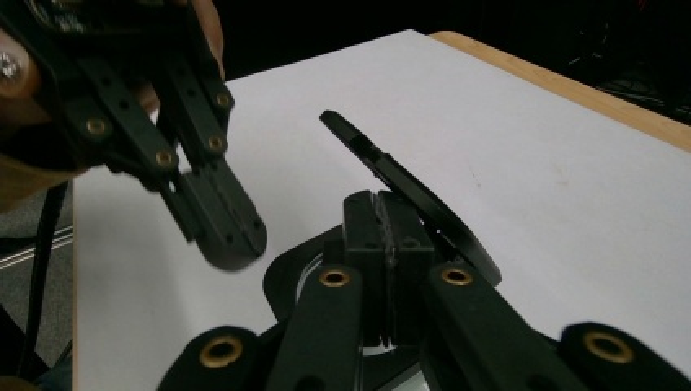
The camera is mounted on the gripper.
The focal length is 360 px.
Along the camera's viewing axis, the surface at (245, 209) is 143 mm out.
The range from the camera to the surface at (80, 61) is 125 mm.
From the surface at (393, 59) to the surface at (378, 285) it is 466 mm.
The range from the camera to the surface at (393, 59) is 490 mm.
